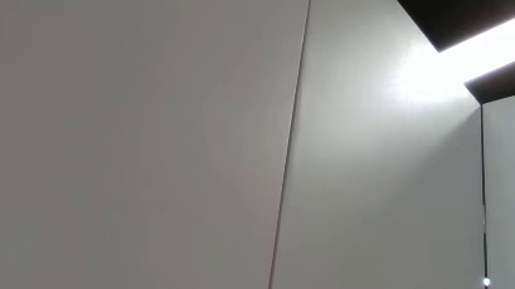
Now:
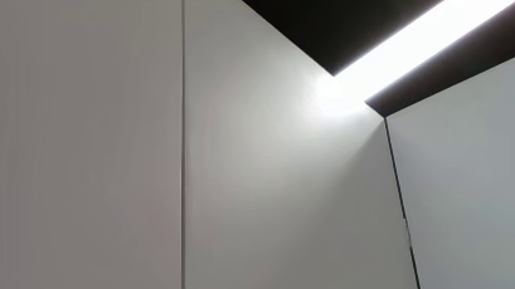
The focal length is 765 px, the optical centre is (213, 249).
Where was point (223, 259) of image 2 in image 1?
[314, 206]
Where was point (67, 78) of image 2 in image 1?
[205, 9]
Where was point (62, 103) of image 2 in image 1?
[197, 32]
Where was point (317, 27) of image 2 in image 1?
[415, 9]
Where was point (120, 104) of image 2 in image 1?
[246, 43]
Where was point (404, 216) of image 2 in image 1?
[484, 203]
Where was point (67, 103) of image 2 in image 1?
[202, 33]
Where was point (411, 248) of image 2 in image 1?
[484, 235]
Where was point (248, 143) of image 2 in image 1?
[352, 103]
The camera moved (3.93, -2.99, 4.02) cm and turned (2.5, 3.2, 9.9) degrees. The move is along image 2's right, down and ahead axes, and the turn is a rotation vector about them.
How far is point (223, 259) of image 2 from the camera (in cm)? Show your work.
Same point in image 1: (314, 206)
Lens distortion: small
Without the rotation = (314, 206) rotated by (-2.5, -3.2, -9.9) degrees = (265, 226)
Shift in x = 265 - 223 = 42 px
Pixels from centre = 265 - 213 = 52 px
Depth = (focal length × move right - pixels from centre × move ahead) / shift = (765 × 3.93 - 52 × 4.02) / 42 = (3006.45 - 209.04) / 42 = 2797.41 / 42 = 66.6 cm
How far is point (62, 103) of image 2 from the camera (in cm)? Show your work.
Same point in image 1: (197, 32)
Lens distortion: small
Without the rotation = (197, 32) rotated by (-2.5, -3.2, -9.9) degrees = (121, 76)
Shift in x = 121 - 62 = 59 px
Pixels from centre = 121 - 213 = -92 px
Depth = (focal length × move right - pixels from centre × move ahead) / shift = (765 × 3.93 - (-92) × 4.02) / 59 = (3006.45 - (-369.84)) / 59 = 3376.29 / 59 = 57.2 cm
